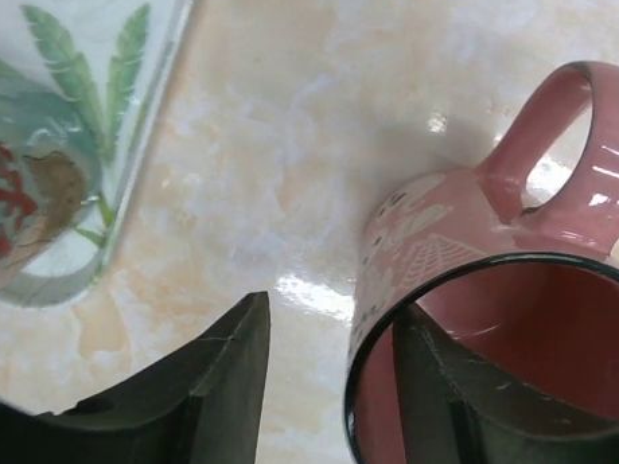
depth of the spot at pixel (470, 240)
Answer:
around 5.1 inches
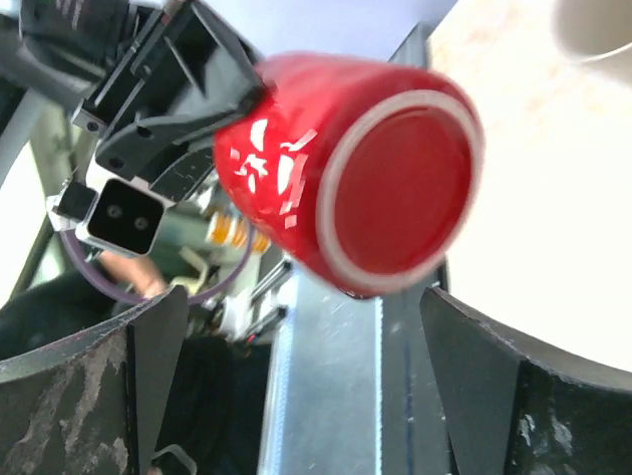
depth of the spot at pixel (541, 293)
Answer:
around 13.6 inches
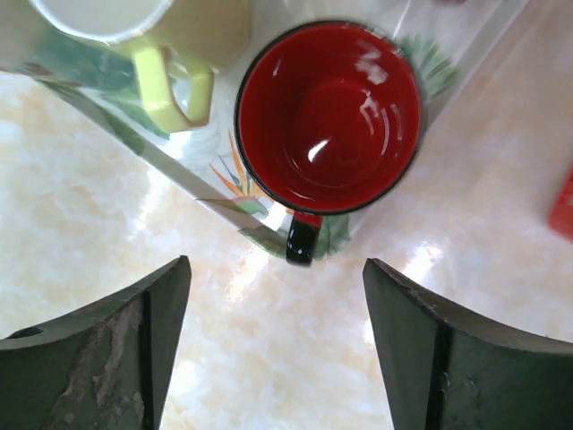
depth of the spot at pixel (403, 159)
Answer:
around 6.3 inches
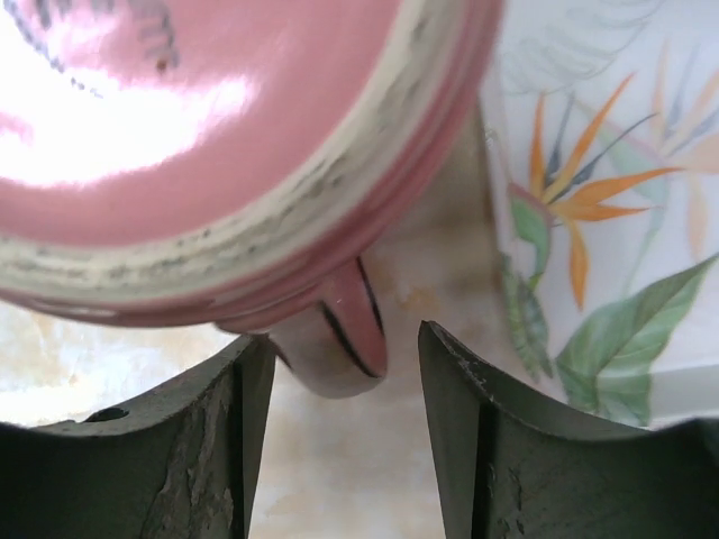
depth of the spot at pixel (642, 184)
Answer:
around 5.9 inches
